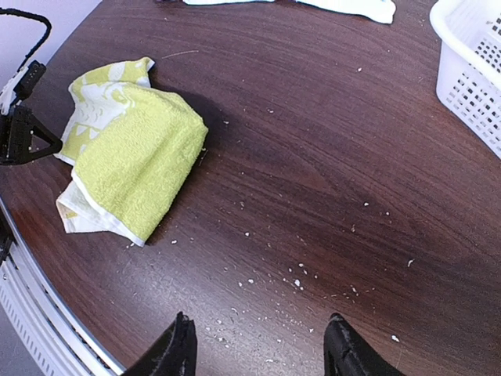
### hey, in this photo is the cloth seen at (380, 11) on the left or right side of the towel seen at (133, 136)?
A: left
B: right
B

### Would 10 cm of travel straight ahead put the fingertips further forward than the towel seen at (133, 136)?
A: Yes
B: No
B

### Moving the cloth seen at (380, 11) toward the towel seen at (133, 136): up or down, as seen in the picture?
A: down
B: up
A

